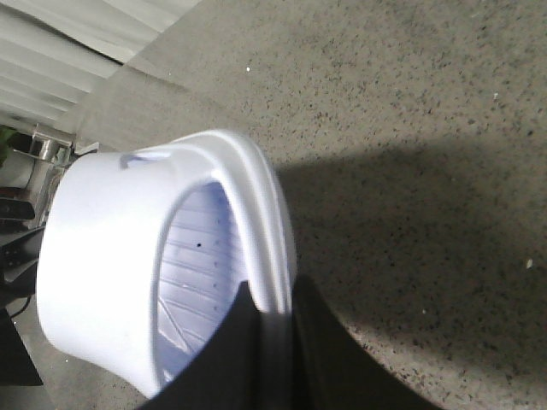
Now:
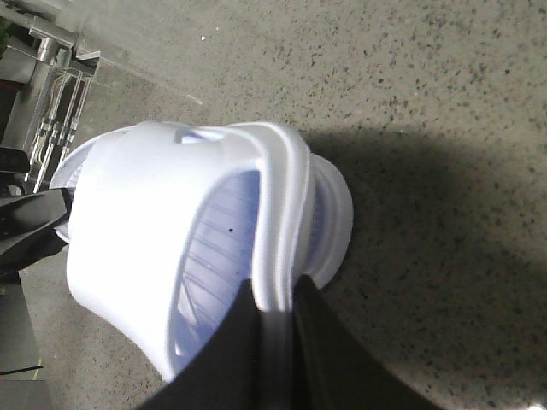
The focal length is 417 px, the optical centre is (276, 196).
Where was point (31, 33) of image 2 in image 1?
[34, 138]
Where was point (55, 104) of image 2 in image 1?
hidden
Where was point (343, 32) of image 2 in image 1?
[285, 82]
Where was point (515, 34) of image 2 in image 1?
[379, 59]
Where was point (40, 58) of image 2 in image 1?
[42, 157]
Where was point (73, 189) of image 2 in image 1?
hidden
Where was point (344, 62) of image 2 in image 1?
[288, 99]
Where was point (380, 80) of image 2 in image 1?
[311, 104]
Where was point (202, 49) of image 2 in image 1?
[188, 117]
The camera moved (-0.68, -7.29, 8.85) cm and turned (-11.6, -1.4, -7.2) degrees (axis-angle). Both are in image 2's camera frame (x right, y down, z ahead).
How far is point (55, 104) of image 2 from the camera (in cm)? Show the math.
Match in image 1: hidden, so can't triangulate
Depth by eye ~ 104.0 cm
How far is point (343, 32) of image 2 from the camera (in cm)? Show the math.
Match in image 1: (285, 82)
Lens distortion: small
Corrected for the turn = (285, 82) rotated by (11.6, 1.4, 7.2) degrees = (317, -13)
Parallax in y = -13 - 32 = -45 px
Pixels from centre = -13 - 196 = -209 px
Depth = (focal length * move down - pixels from centre * move ahead) / parallax = (417 * (-7.29) - (-209) * 8.85) / (-45) = (-3039.93 - (-1849.65)) / (-45) = -1190.28 / (-45) = 26.5 cm
